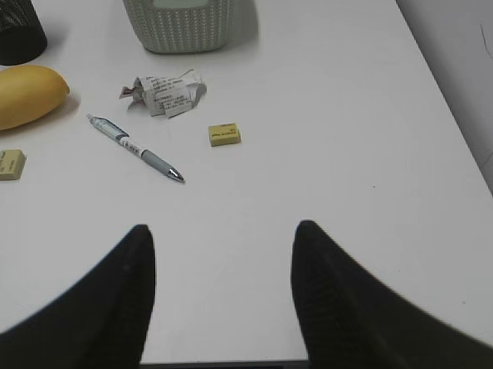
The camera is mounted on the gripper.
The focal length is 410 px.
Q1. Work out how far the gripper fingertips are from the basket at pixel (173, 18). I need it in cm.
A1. 42.5 centimeters

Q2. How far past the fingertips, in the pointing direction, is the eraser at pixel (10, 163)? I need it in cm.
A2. 29.1 centimeters

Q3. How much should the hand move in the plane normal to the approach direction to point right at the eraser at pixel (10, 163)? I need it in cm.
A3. 21.5 centimeters left, 9.6 centimeters down

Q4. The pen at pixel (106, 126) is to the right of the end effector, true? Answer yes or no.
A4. no

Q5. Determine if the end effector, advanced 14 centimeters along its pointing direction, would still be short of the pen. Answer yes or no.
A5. yes

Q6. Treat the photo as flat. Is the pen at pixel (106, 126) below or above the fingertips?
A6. above

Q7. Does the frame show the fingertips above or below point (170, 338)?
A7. above

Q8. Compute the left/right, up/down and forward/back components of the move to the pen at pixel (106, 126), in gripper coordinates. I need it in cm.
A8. 12.5 centimeters left, 7.2 centimeters down, 33.7 centimeters forward

